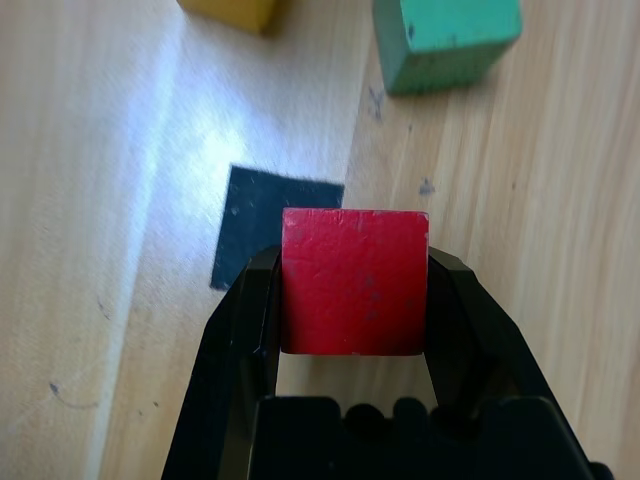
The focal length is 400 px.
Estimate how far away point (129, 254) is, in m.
0.17
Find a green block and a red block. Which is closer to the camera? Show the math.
Green block: at (436, 44), depth ≈ 13.6 cm
Red block: at (354, 264), depth ≈ 11.3 cm
Compare the depths: 11.3 < 13.6
Closer: red block
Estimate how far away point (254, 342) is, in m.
0.08
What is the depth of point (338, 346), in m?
0.12
